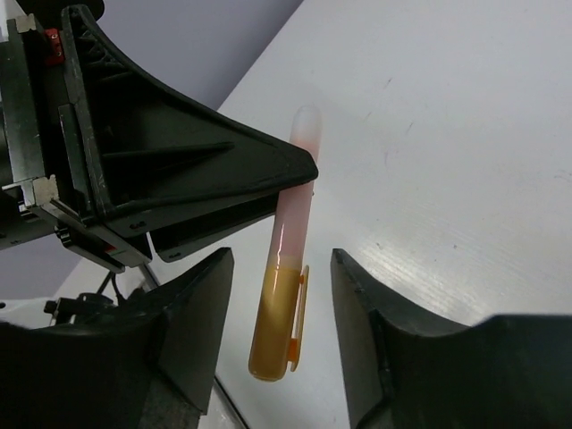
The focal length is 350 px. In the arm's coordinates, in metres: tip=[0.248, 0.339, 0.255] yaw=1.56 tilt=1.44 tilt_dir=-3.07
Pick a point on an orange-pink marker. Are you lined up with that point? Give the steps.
Orange-pink marker: at (274, 349)
Spot straight below the gripper: (280, 257)
Gap right in the image ≈ -0.001 m
Gap up in the image ≈ -0.037 m
Image right, in the arm's axes = (cos(yaw), sin(yaw)) = (cos(1.56), sin(1.56)) = (0.011, 1.000)
Image up, in the arm's axes = (-sin(yaw), cos(yaw)) = (-1.000, 0.011)
Move = gap right × image right + gap up × image up = -0.001 × (0.011, 1.000) + (-0.037) × (-1.000, 0.011) = (0.037, -0.001) m
Goal = tip + move = (0.248, 0.339) + (0.037, -0.001) = (0.285, 0.338) m
Length of the move = √(0.037² + (-0.001)²) = 0.037 m
Lined up (within 0.02 m)? 0.037 ≥ 0.02, so no
